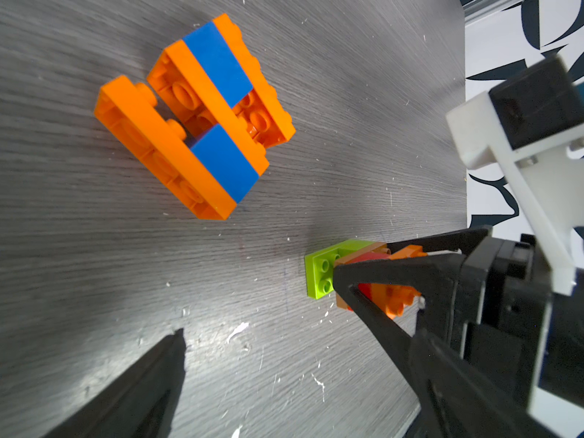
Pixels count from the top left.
the orange-and-blue lego assembly at (206,76) depth (from camera) (centimetres) = 11.1
true width of the orange-and-blue lego assembly at (206,76) (centimetres) = 7.6
